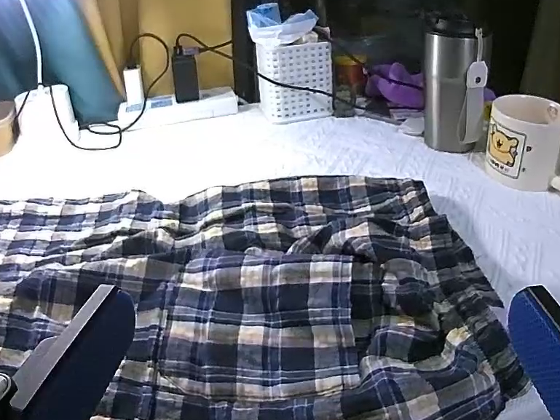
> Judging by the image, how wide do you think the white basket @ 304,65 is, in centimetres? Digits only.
10.5
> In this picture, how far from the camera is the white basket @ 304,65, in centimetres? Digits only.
61.4
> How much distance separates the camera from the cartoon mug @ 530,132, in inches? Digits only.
17.0
